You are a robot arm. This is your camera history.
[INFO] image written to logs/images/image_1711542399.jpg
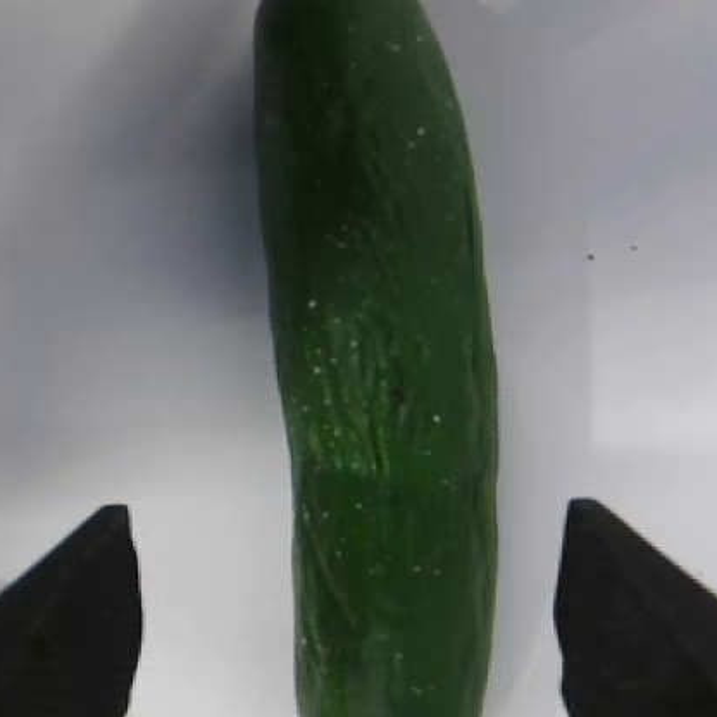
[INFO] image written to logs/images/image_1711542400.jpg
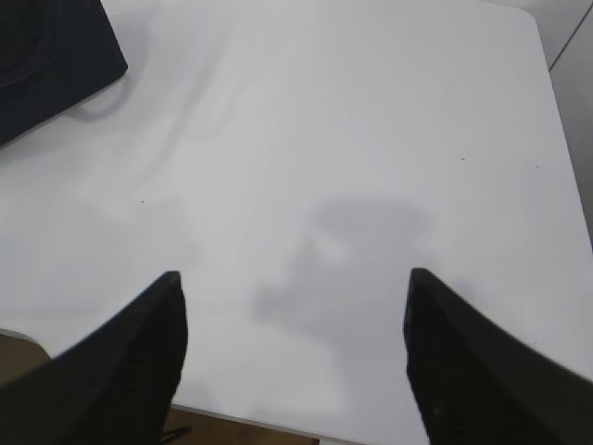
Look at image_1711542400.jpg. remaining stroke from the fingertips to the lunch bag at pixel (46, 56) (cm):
30.0
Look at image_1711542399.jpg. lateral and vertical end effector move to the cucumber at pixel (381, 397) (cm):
0.8 to the right / 0.7 up
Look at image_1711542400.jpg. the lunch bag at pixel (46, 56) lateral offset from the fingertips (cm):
19.8 to the left
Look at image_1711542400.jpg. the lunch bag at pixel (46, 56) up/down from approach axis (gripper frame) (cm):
2.9 up
